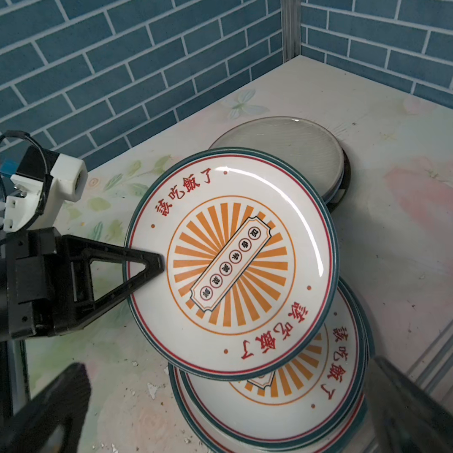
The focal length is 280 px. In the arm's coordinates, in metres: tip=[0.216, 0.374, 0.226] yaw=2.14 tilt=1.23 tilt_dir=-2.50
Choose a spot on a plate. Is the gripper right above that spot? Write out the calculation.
Plate: at (231, 266)
Going straight down, the gripper lands: below the image
Gap right in the image ≈ -0.008 m
Gap up in the image ≈ 0.102 m
Image right, in the arm's axes = (cos(yaw), sin(yaw)) = (cos(2.14), sin(2.14)) = (-0.539, 0.842)
Image up, in the arm's axes = (-sin(yaw), cos(yaw)) = (-0.842, -0.539)
Move = gap right * image right + gap up * image up = -0.008 * (-0.539, 0.842) + 0.102 * (-0.842, -0.539) = (-0.082, -0.062) m
Target = tip + move = (0.216, 0.374) + (-0.082, -0.062) = (0.134, 0.312) m
Distance to move = sqrt((-0.082)^2 + (-0.062)^2) = 0.103 m
Lined up (within 0.02 m)? 0.103 >= 0.02, so no
